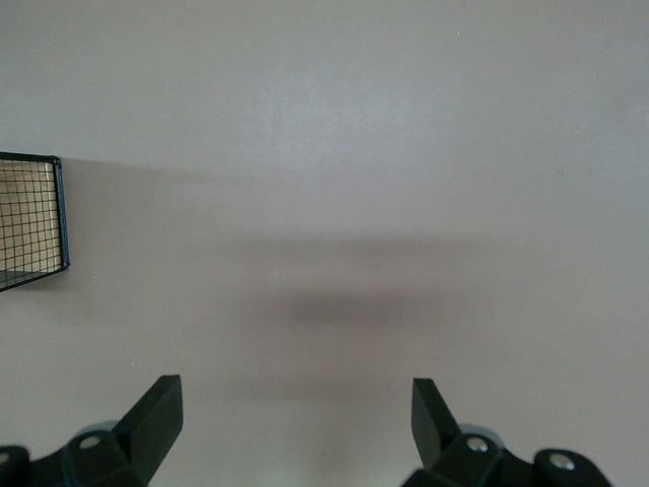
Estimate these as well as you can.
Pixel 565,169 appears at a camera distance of 51 centimeters.
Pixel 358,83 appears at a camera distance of 50 centimeters.
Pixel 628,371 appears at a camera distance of 56 centimeters.
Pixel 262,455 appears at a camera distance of 60 centimeters.
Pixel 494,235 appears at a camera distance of 53 centimeters.
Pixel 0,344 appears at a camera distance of 58 centimeters.
